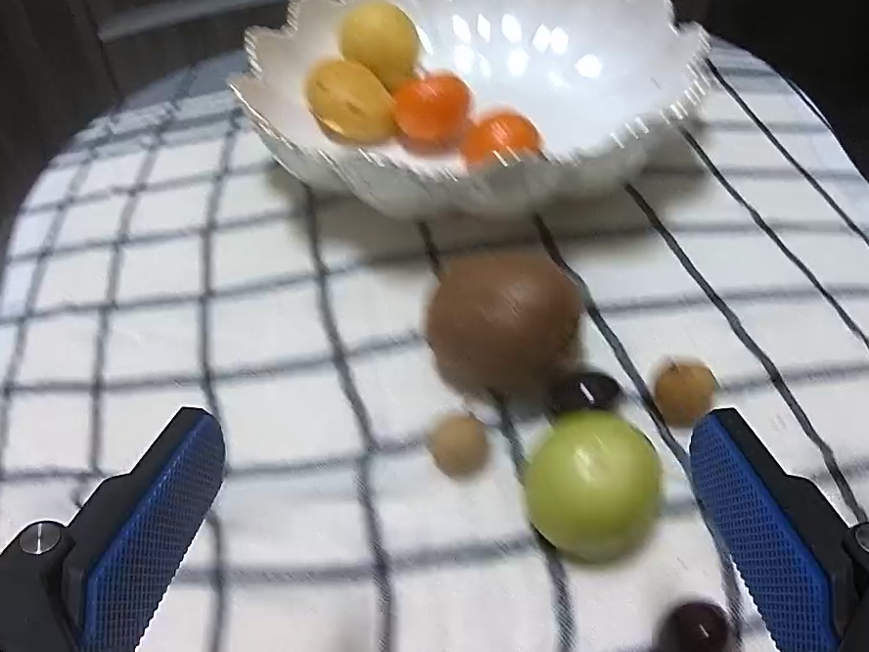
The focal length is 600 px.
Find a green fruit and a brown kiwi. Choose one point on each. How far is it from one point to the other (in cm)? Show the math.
Green fruit: pixel (592, 488), depth ≈ 16.9 cm
Brown kiwi: pixel (504, 321), depth ≈ 21.7 cm
Offset across the image ≈ 5.1 cm
Depth offset = 21.7 - 16.9 = 4.8 cm
Straight-line distance = sqrt(offset across the image^2 + depth offset^2) = sqrt(5.1^2 + 4.8^2) = 7.0 cm
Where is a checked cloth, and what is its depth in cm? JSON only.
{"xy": [230, 326], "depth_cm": 27.6}
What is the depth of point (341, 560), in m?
0.191
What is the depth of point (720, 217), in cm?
31.2
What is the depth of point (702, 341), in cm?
25.5
